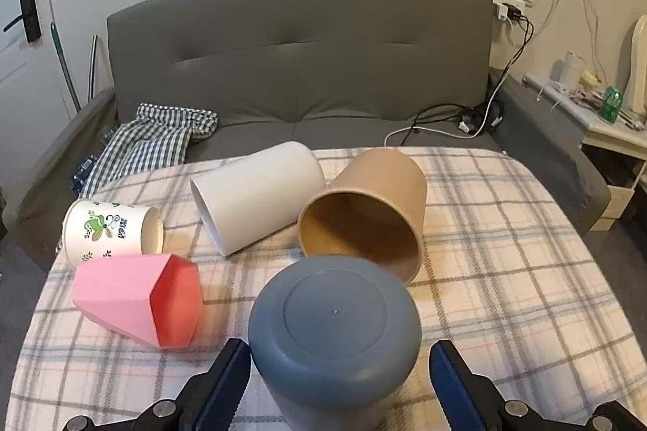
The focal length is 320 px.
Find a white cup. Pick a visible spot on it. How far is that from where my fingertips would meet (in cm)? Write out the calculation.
Where the fingertips would meet: at (337, 345), depth ≈ 13.1 cm
White cup: at (256, 196), depth ≈ 23.5 cm
Forward = object depth − fingertip depth = 23.5 − 13.1 = 10.4 cm
Right of the fingertips ≈ -6.2 cm
Down from the fingertips ≈ -8.4 cm
Distance = √(forward² + right² + down²) = √(10.4² + (-6.2)² + (-8.4)²) = 14.7 cm
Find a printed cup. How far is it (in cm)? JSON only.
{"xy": [109, 229], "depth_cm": 21.2}
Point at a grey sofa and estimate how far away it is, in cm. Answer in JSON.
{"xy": [299, 59], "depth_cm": 74.0}
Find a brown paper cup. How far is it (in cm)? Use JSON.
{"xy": [366, 211], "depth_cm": 28.6}
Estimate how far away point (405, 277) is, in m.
0.223
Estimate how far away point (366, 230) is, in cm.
28.1
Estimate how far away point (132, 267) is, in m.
0.181
